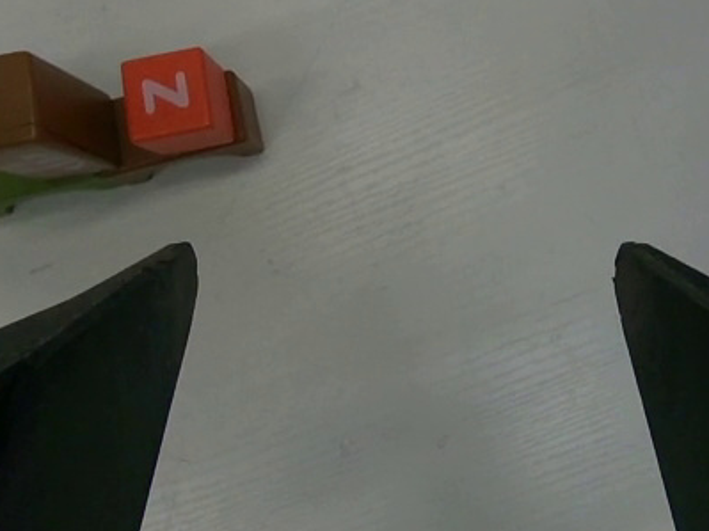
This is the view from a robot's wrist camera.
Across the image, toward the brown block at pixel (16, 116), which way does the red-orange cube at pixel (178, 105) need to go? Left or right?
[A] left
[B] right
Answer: A
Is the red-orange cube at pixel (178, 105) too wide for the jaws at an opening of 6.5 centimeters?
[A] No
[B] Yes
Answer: A
